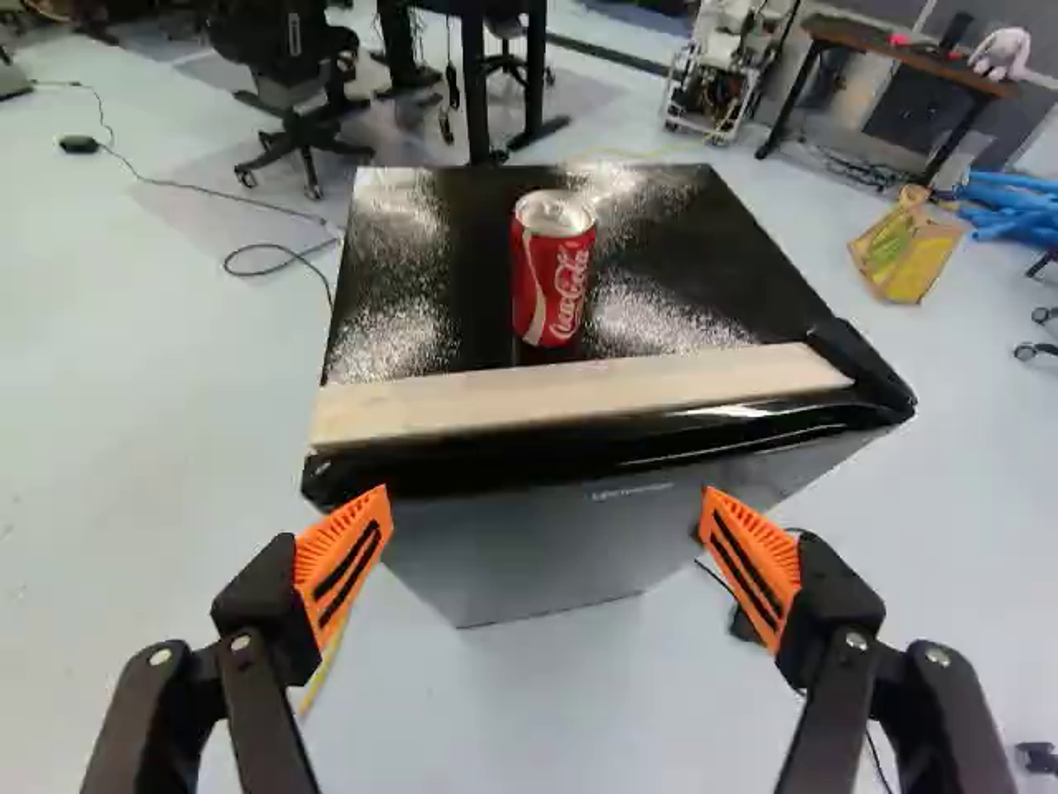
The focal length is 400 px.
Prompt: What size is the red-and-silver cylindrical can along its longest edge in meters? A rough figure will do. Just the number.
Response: 0.11

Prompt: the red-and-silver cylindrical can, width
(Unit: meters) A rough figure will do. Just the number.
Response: 0.05

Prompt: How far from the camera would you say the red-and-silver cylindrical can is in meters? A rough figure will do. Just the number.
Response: 0.27

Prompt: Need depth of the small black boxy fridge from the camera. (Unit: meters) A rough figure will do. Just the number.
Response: 0.30

